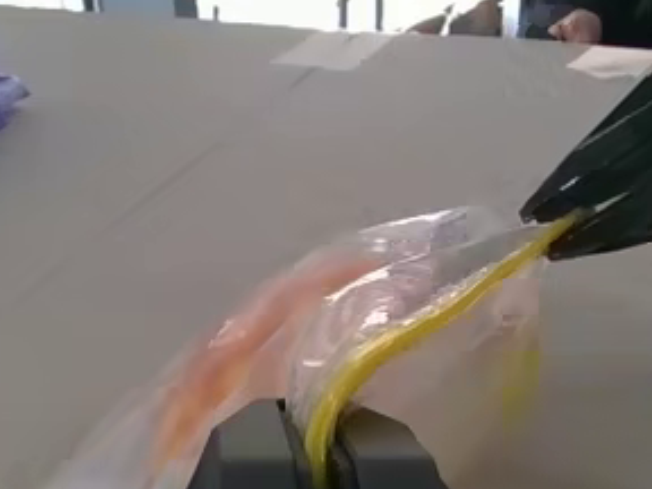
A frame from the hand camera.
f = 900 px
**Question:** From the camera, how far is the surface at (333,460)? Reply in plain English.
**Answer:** It's roughly 8.0 centimetres from the lens.

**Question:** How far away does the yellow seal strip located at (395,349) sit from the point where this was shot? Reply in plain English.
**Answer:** That's 10.1 centimetres.

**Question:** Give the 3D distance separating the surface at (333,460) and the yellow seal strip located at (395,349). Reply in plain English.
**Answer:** roughly 2.4 centimetres

